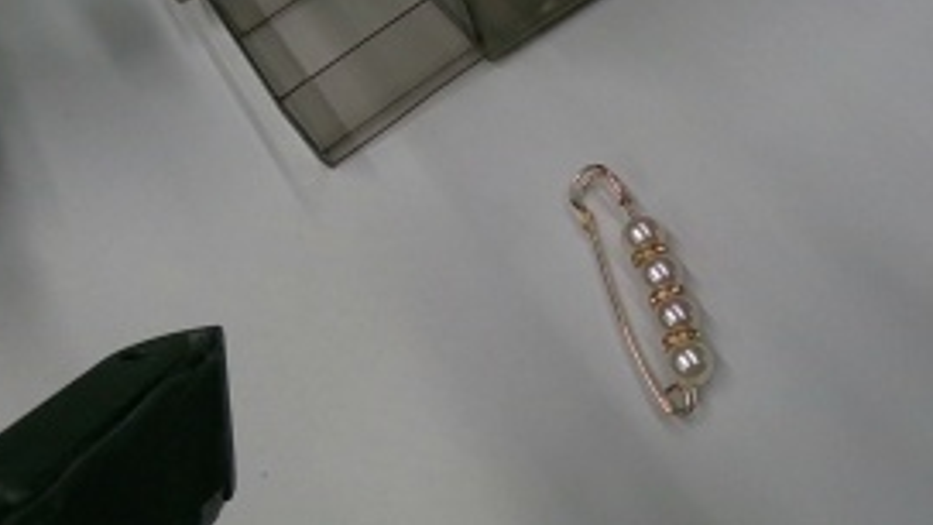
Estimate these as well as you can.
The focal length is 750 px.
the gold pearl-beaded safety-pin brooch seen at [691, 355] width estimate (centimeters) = 2.0
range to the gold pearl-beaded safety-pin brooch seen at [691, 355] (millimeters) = 181
